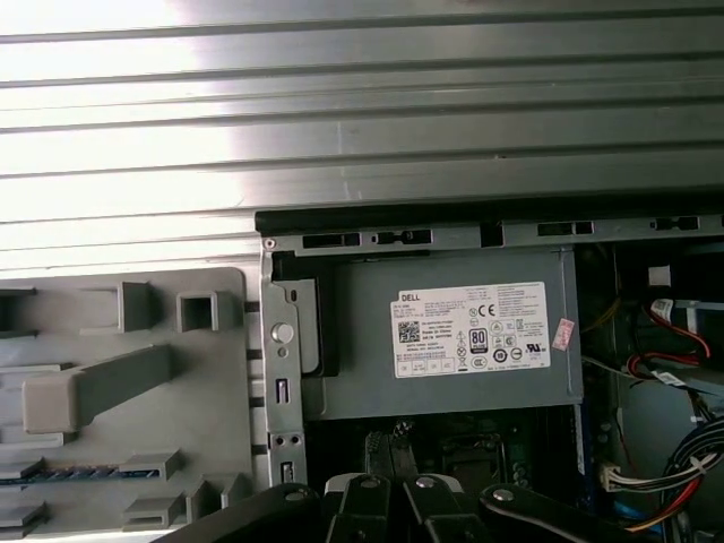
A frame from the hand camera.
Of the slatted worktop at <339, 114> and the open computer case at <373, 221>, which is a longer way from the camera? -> the slatted worktop
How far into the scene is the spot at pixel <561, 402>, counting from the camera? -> roughly 8.7 inches
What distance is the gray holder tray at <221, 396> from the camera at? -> roughly 14.5 inches
